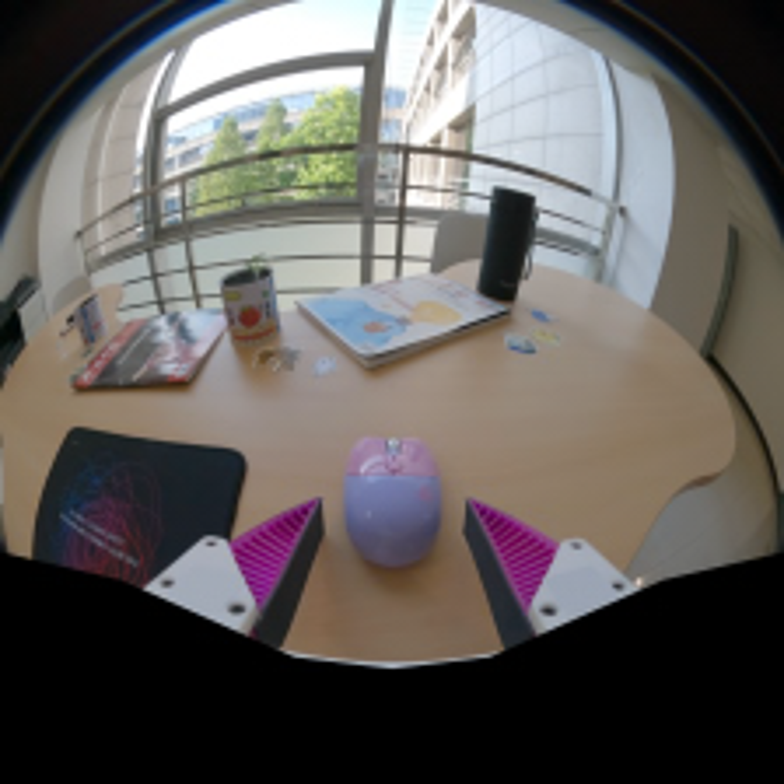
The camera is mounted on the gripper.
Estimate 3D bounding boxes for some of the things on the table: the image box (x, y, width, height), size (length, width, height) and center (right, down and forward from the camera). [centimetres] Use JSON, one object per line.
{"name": "purple computer mouse", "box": [343, 438, 98, 129], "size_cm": [8.2, 5.8, 4.6], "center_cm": [-0.1, 7.2, 18.7]}

